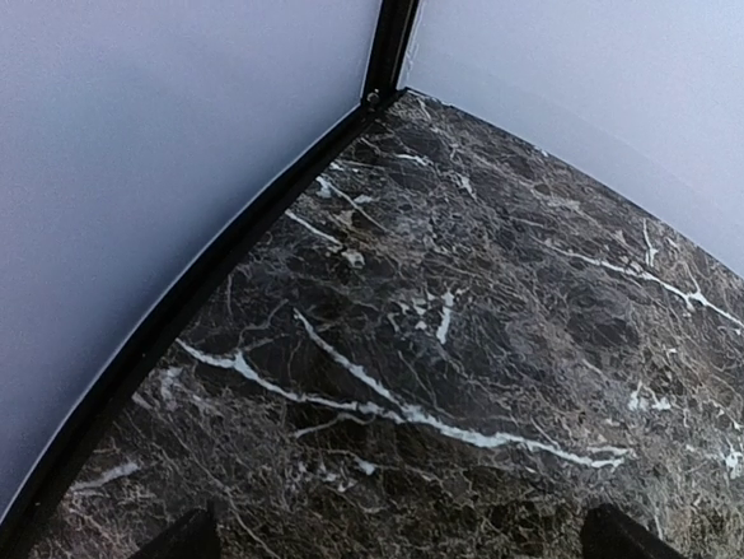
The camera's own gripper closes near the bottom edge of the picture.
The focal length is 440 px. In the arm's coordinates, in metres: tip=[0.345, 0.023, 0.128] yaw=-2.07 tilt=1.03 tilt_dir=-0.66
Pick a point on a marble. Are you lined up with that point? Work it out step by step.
Marble: pixel (464, 350)
Spot straight below the gripper: (344, 552)
Offset right in the picture ≈ 0.070 m
Offset up in the picture ≈ 0.119 m
Picture right, in the arm's axes = (cos(yaw), sin(yaw)) = (cos(-2.07), sin(-2.07)) = (-0.479, -0.878)
Picture up, in the arm's axes = (-sin(yaw), cos(yaw)) = (0.878, -0.479)
Move = offset right × picture right + offset up × picture up = 0.070 × (-0.479, -0.878) + 0.119 × (0.878, -0.479) = (0.071, -0.118) m
Goal = tip + move = (0.345, 0.023) + (0.071, -0.118) = (0.416, -0.095) m
Length of the move = √(0.071² + (-0.118)²) = 0.138 m
Lined up (within 0.02 m)? 0.138 ≥ 0.02, so no
